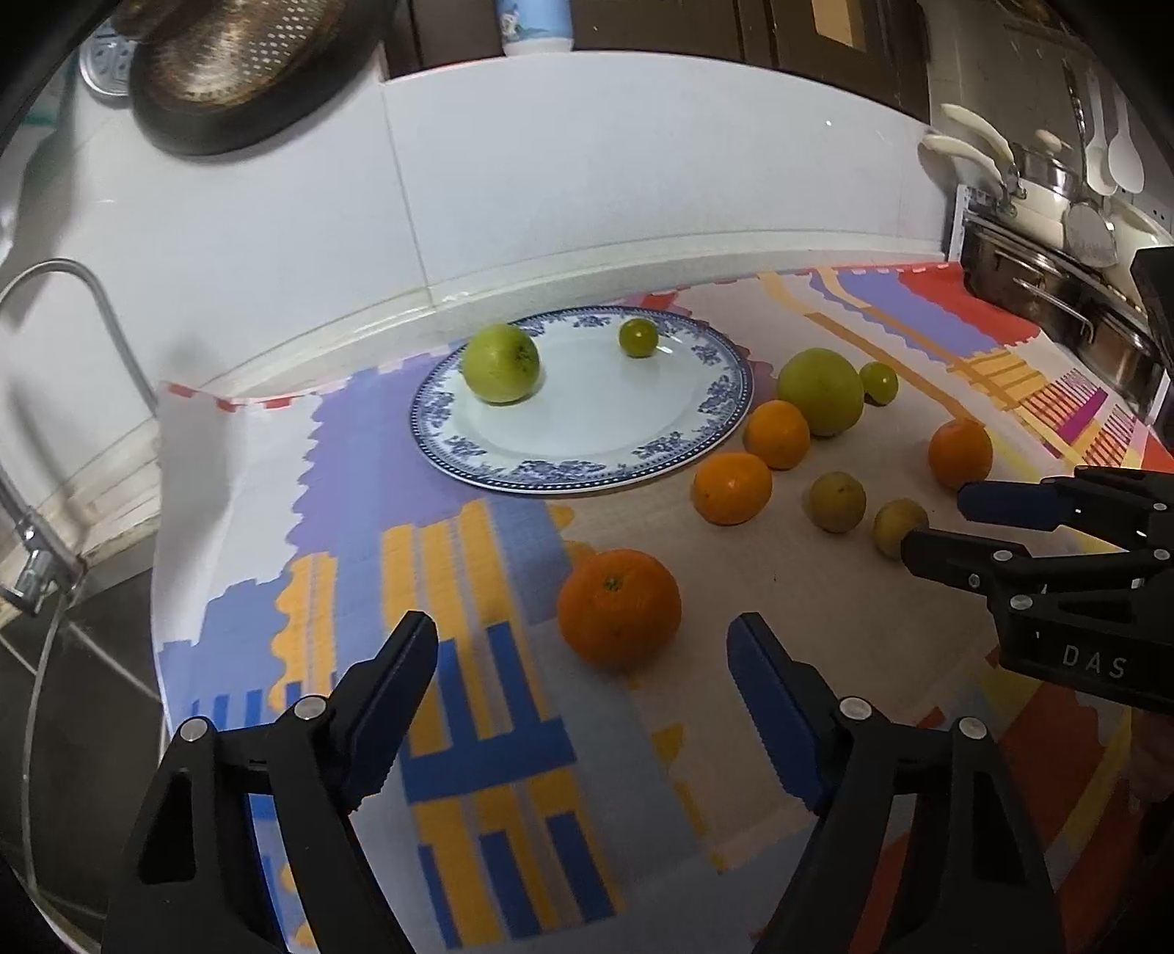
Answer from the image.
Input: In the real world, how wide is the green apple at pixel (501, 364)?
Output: 5.0 centimetres.
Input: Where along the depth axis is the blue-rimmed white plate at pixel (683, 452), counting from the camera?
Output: 21.5 centimetres.
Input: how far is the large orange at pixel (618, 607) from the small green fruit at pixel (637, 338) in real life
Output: 21.7 centimetres.
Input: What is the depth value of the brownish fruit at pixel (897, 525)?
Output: 15.6 centimetres.
